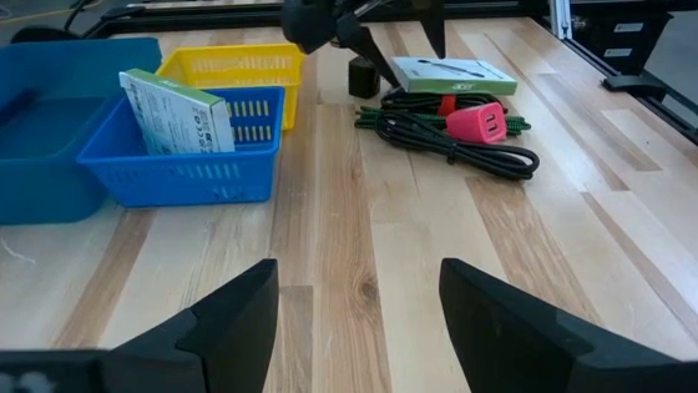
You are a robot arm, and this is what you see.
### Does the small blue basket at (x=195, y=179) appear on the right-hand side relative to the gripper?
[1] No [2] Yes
1

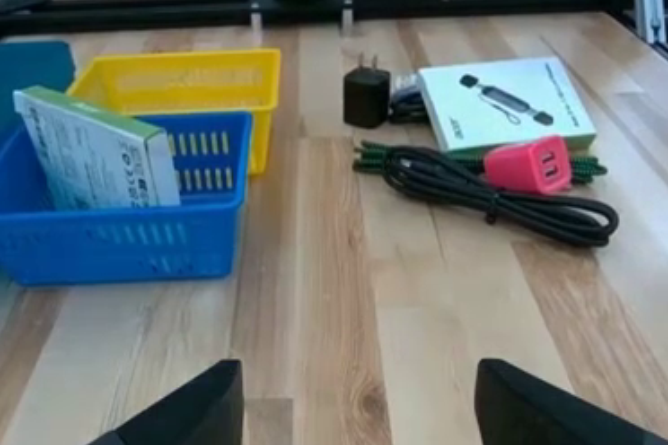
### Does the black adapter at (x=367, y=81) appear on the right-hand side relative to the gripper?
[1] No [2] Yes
2

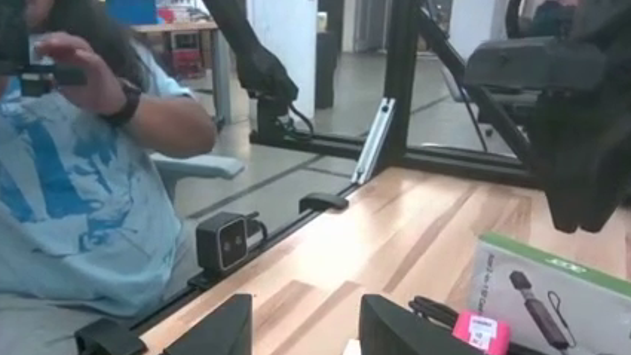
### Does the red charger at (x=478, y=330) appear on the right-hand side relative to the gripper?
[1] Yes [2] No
1

